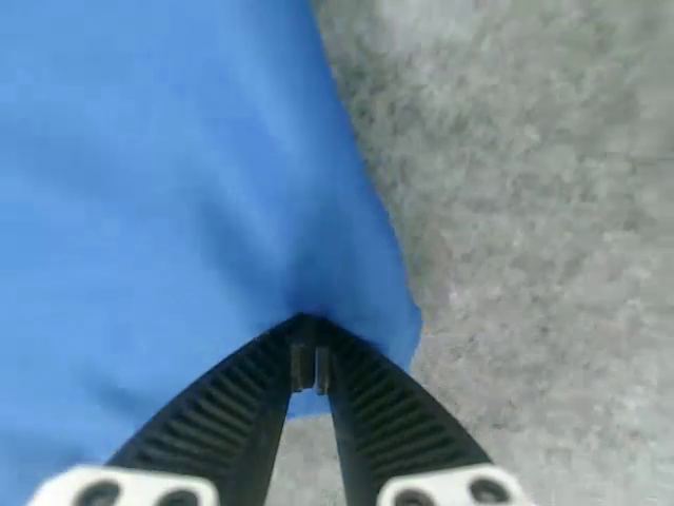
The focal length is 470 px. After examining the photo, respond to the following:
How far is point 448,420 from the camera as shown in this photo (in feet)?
0.303

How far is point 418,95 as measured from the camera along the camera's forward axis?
118mm

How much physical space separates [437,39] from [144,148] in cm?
7.9

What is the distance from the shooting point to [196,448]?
3.31 inches

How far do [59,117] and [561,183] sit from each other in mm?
130

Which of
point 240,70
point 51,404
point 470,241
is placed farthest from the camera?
point 51,404

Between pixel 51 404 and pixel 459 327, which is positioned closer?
pixel 459 327

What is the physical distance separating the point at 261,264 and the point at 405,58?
0.067 metres

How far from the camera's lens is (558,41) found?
11.2 cm

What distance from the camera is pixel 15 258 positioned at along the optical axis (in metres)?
0.141

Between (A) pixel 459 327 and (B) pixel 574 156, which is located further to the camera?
(A) pixel 459 327

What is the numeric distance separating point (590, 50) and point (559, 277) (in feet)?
0.197

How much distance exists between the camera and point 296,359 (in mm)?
119

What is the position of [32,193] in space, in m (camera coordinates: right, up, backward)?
(-0.087, 0.017, -0.131)

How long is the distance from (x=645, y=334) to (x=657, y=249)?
28mm

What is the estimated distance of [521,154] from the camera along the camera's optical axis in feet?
0.402

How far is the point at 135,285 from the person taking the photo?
0.144m

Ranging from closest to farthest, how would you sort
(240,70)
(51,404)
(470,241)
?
(240,70) < (470,241) < (51,404)

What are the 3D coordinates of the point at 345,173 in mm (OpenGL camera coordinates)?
(0, 21, -122)

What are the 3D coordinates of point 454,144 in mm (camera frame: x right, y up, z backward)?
(28, 28, -122)

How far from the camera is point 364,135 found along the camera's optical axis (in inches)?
4.80

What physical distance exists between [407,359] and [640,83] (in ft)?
0.317

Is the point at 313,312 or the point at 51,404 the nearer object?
the point at 313,312
